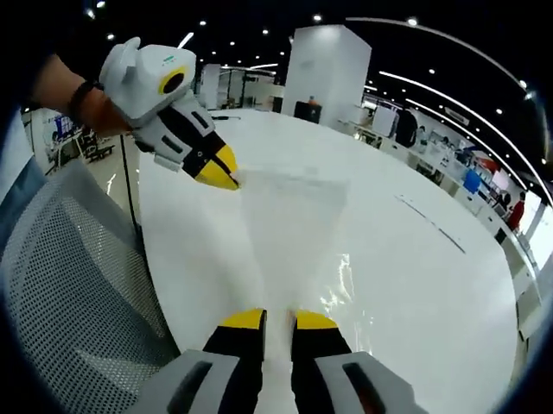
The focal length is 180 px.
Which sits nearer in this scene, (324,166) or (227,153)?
(227,153)

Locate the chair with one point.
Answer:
[69, 285]

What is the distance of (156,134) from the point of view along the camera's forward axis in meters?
0.138

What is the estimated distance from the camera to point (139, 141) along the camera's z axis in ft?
0.431

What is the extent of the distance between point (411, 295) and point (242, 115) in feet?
4.432

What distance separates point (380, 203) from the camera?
39.1cm

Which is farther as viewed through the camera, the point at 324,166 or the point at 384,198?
the point at 324,166

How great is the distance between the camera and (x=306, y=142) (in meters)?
0.698

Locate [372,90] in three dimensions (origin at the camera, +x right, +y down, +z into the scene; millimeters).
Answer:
(2749, -3679, 3754)

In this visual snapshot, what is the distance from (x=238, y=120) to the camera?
95.2 centimetres

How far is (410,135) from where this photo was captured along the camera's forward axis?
163.2 centimetres

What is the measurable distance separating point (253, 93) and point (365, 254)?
607.2 cm

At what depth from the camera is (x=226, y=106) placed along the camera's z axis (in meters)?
5.012

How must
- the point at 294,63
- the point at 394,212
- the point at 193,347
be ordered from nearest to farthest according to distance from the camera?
the point at 193,347, the point at 394,212, the point at 294,63

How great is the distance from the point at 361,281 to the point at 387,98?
571.6 centimetres

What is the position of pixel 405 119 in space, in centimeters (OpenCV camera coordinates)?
(165.0, -127.7, 165.3)

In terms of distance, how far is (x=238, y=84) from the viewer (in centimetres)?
463.2

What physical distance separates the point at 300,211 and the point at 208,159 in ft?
0.596
